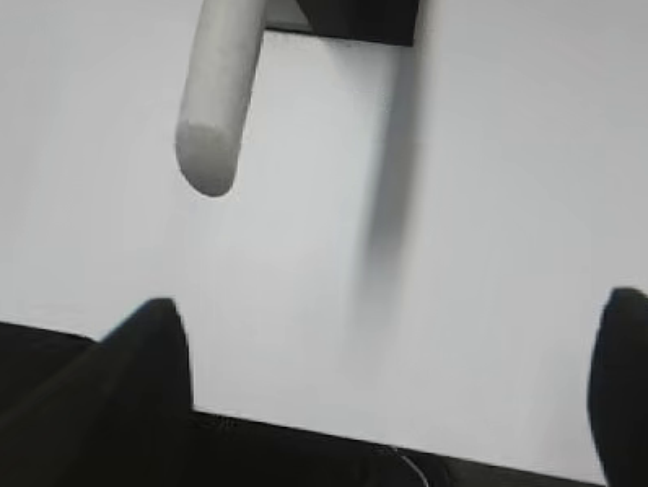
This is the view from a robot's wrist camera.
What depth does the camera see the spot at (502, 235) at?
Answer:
36.4 cm
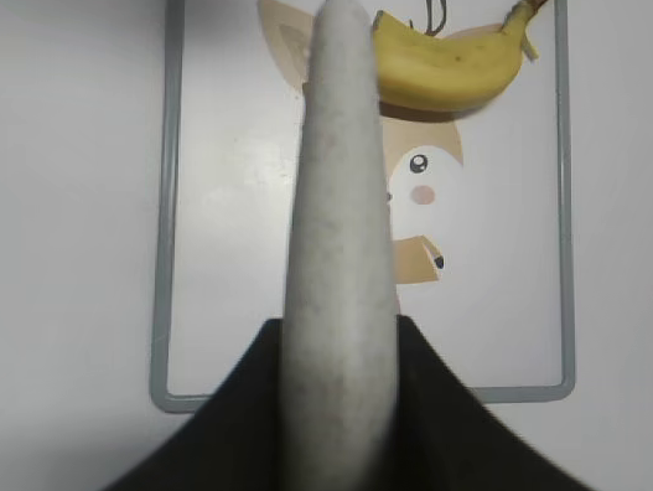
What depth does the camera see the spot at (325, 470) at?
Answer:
8.8 cm
